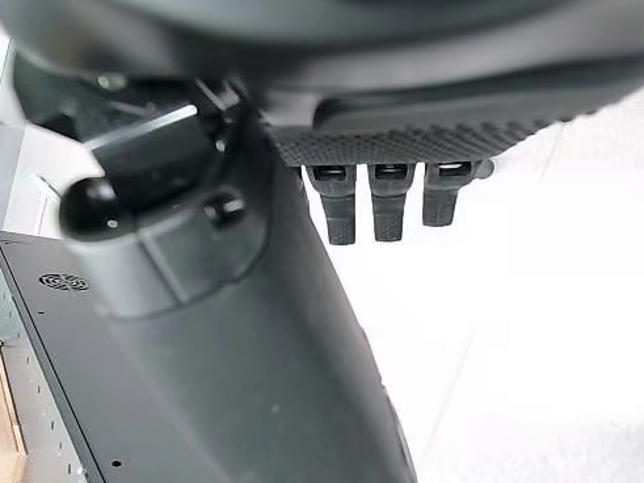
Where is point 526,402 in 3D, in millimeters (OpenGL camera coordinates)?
(279, -219, -514)

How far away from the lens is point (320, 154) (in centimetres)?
8.9

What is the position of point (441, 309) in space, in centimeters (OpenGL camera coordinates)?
(19.0, -10.7, -61.8)

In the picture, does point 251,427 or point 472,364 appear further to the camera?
point 472,364

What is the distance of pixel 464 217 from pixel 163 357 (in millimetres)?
612

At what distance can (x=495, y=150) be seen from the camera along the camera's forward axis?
85 mm

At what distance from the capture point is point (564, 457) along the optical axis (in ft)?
1.558

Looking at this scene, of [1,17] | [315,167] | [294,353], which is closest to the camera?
[1,17]

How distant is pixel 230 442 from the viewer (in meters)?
0.069

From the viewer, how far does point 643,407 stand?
0.436 m

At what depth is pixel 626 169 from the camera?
489 mm

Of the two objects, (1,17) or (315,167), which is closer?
(1,17)

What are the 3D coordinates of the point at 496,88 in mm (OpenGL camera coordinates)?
(23, 20, -55)

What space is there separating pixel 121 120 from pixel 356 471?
0.077m

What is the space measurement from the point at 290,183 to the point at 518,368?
56.9cm

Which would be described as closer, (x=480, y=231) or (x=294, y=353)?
(x=294, y=353)

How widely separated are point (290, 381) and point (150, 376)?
2.3cm

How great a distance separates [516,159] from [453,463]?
0.461m

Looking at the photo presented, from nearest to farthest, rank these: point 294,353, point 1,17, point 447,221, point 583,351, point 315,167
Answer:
point 1,17, point 294,353, point 315,167, point 447,221, point 583,351

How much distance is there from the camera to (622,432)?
0.444 m

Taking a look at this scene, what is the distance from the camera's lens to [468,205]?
61.8cm

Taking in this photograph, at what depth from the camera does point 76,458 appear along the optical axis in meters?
0.494

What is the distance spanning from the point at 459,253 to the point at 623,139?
0.813 ft
